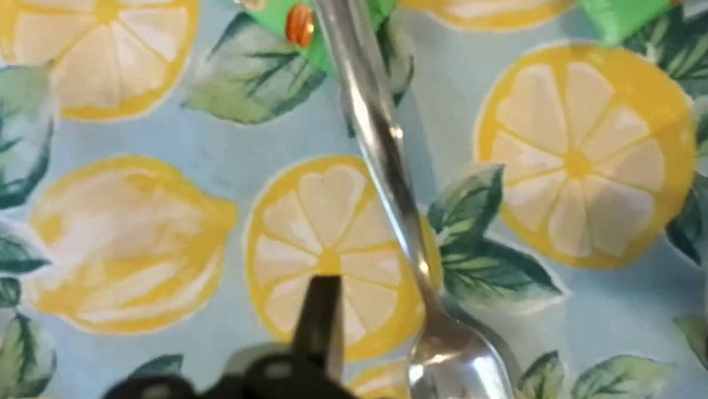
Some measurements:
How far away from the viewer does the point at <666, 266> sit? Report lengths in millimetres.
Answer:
About 243 millimetres.
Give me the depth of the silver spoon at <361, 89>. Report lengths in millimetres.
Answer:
Roughly 237 millimetres from the viewpoint.
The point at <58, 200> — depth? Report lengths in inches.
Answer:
I'd say 10.4 inches.
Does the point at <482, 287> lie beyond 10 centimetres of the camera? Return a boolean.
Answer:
True
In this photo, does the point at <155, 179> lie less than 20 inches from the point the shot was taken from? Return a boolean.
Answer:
True
